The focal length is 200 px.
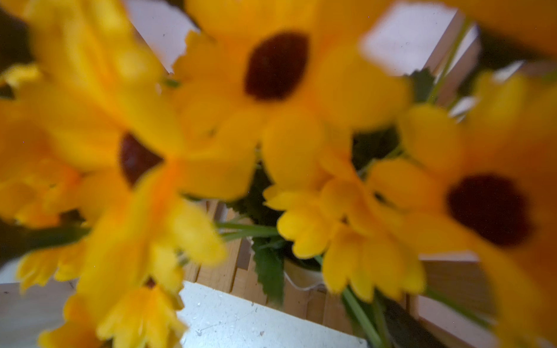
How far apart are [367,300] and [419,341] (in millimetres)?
16

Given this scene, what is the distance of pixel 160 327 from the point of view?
0.068 m

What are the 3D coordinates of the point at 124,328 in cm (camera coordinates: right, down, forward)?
(-4.9, 4.6, 6.0)

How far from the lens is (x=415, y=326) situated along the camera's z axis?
6.8 centimetres

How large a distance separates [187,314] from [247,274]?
7.1cm

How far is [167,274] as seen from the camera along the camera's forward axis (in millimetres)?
65

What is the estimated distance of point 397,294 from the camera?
0.222 feet

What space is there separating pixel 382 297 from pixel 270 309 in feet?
0.411

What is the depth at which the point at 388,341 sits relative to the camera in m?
0.074

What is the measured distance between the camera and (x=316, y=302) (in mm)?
150

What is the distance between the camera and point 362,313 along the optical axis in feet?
0.251

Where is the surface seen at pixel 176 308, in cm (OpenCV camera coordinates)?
(-3.8, 4.6, 7.1)

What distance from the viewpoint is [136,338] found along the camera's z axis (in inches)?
2.28

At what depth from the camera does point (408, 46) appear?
0.241 metres

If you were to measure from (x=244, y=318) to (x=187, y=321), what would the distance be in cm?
5.3

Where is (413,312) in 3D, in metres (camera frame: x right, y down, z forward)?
(0.091, 0.088, 0.141)
